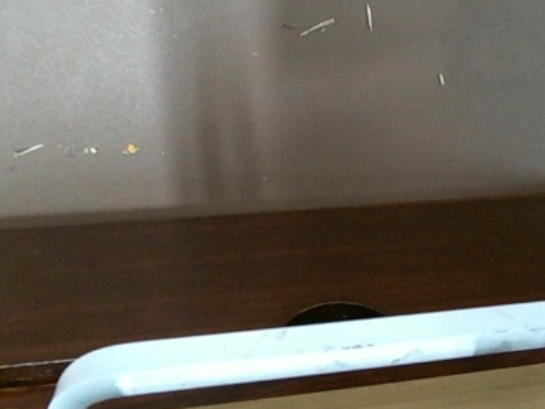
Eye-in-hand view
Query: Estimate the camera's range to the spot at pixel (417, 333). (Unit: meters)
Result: about 0.143 m
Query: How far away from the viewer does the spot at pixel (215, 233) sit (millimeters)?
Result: about 273 mm
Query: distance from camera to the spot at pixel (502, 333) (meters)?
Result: about 0.144 m
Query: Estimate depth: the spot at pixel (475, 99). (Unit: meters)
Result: about 0.287 m
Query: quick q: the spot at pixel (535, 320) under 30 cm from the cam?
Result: yes
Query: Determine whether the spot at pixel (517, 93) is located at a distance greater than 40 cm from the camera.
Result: no
